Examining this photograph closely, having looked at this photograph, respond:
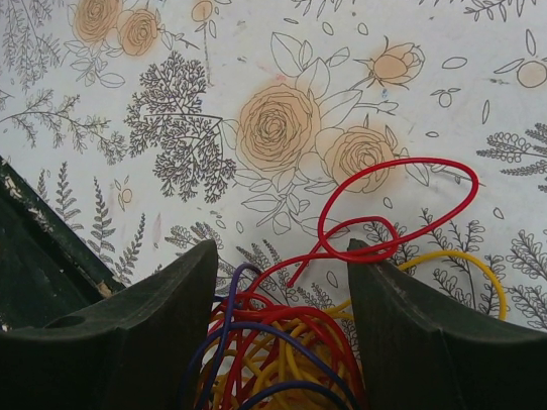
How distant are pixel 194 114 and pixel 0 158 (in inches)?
6.65

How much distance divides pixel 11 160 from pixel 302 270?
0.701 ft

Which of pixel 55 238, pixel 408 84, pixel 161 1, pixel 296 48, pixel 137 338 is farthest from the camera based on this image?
pixel 55 238

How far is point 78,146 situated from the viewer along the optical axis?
231mm

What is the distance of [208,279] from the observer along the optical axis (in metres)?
0.13

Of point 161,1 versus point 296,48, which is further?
point 161,1

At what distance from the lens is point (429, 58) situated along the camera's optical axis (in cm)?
14.6

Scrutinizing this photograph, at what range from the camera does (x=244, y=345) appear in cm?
14.1

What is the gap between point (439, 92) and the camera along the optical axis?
143mm

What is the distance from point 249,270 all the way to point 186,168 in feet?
0.20

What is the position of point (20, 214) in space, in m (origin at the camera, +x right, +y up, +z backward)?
(-0.164, -0.006, -0.261)

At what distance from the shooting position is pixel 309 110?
0.547 feet

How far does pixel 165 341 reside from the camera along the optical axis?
8.6 centimetres

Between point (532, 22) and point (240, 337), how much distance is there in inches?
5.94

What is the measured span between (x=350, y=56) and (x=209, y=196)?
0.09 meters

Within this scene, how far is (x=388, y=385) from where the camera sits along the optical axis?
0.296 ft

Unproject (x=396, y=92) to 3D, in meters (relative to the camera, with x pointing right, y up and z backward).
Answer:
(0.047, 0.043, -0.151)

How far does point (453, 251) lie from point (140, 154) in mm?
156

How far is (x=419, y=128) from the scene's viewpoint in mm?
145

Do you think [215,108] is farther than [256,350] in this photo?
Yes

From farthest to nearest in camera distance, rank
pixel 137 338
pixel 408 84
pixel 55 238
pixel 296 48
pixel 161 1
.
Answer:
1. pixel 55 238
2. pixel 161 1
3. pixel 296 48
4. pixel 408 84
5. pixel 137 338

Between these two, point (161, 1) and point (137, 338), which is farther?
point (161, 1)

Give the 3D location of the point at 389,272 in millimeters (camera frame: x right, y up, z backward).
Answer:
(31, -18, -106)
